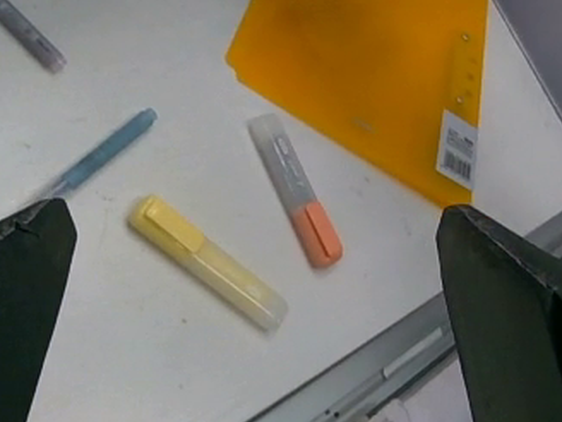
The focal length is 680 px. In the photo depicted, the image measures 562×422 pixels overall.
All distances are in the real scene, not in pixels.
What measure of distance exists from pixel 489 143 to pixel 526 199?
0.066 meters

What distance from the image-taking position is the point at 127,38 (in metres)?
0.458

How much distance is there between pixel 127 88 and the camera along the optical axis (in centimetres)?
44.5

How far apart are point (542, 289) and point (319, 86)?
1.533 ft

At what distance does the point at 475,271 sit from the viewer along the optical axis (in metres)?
0.124

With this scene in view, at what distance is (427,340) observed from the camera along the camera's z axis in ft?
1.735

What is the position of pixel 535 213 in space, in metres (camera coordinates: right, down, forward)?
(0.249, 0.002, 0.661)

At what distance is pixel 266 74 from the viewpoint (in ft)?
1.703

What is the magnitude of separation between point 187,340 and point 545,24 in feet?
2.014

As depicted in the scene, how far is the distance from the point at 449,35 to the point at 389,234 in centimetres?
25.2

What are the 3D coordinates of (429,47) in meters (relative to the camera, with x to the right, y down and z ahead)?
(0.145, -0.160, 0.646)

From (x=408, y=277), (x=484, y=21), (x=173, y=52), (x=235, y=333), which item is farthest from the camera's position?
(x=484, y=21)

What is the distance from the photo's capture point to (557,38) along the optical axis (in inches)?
31.10

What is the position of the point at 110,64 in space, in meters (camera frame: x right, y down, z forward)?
(-0.114, -0.098, 0.443)

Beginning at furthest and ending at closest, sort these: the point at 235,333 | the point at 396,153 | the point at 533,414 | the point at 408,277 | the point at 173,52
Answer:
the point at 396,153 → the point at 408,277 → the point at 173,52 → the point at 235,333 → the point at 533,414

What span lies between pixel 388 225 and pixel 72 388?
275mm

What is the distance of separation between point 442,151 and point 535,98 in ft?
0.690

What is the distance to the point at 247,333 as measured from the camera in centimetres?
43.8

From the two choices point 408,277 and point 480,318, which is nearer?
point 480,318

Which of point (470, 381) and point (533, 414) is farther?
point (470, 381)

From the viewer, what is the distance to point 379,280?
51.6 centimetres

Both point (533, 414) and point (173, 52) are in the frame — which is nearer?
point (533, 414)

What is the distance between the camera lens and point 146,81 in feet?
1.494
